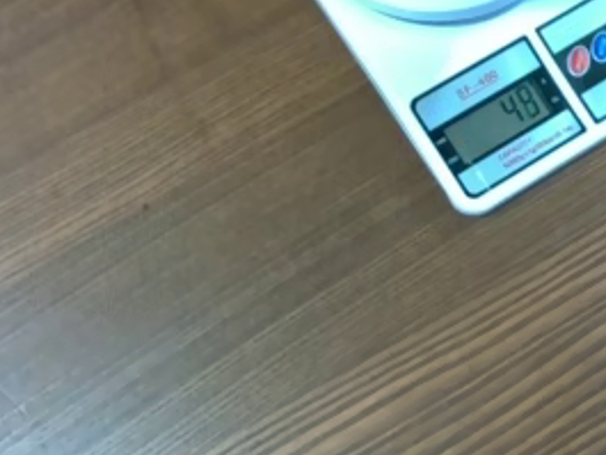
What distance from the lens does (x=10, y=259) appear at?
15.07 inches

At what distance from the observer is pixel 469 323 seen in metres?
0.342

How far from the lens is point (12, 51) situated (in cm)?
41.2

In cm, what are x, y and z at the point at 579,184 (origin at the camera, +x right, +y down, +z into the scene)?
(13.6, -2.2, 35.1)

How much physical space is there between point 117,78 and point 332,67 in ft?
0.346

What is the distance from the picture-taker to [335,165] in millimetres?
372

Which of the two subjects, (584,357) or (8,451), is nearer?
(584,357)

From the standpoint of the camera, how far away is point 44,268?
379 mm

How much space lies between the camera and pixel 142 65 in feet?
1.315

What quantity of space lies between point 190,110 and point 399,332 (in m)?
0.150

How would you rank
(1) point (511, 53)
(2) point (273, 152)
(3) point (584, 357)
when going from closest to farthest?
(3) point (584, 357) < (1) point (511, 53) < (2) point (273, 152)

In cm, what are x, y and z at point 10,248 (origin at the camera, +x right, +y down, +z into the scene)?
(-13.3, 1.1, 38.4)

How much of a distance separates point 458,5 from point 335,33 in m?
0.071

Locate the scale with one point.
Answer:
(536, 92)

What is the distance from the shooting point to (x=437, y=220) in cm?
35.7

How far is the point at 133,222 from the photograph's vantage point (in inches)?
14.92

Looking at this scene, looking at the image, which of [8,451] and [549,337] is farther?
[8,451]

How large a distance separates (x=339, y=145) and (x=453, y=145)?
5.9 centimetres
